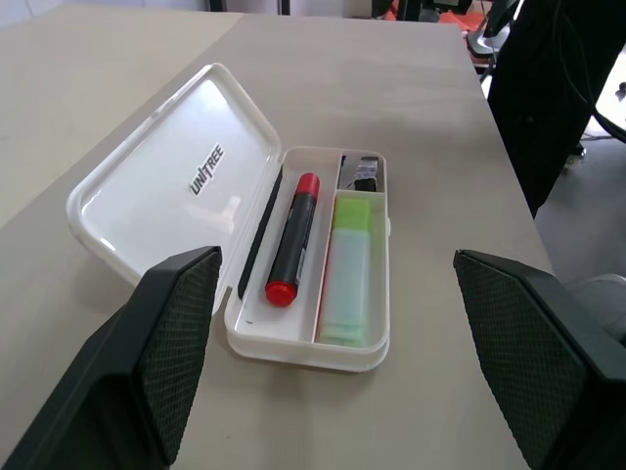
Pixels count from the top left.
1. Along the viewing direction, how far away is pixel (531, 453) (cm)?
roughly 6.8 cm
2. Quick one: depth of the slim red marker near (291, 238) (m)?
roughly 0.246 m
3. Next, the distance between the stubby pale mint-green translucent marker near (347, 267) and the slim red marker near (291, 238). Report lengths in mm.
roughly 40 mm
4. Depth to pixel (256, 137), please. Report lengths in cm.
roughly 31.1 cm
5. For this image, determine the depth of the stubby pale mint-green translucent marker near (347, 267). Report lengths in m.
roughly 0.235 m
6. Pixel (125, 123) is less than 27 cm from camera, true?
no
